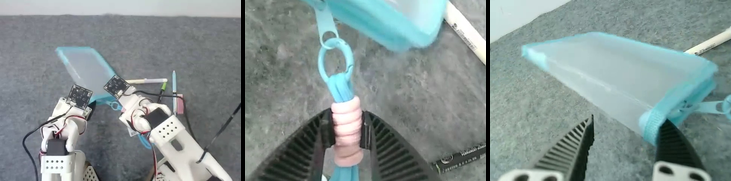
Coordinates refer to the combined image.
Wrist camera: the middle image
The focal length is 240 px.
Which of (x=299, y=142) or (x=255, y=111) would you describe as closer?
(x=299, y=142)

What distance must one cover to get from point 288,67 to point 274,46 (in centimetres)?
1.9

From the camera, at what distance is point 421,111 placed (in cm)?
20.0

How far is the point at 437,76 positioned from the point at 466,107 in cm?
3.6

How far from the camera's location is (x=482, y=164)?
20.7 cm

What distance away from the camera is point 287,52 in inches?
7.35

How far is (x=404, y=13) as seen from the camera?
7.66 inches

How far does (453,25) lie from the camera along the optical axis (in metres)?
0.199

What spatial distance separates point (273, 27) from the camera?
0.608ft

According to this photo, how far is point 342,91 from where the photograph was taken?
0.424 feet

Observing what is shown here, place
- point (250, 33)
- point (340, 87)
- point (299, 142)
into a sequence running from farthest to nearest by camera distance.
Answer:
point (250, 33) → point (340, 87) → point (299, 142)

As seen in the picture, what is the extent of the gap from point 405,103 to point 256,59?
4.78 inches

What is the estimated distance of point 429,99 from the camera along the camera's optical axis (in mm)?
200

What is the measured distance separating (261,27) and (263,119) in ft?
0.228

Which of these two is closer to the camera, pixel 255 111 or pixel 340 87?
pixel 340 87

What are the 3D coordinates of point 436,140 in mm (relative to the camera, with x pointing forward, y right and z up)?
(201, 58, -41)

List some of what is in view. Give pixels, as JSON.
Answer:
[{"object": "ring", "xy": [335, 60]}]

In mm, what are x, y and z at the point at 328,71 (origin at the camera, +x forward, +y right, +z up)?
(190, -29, 15)
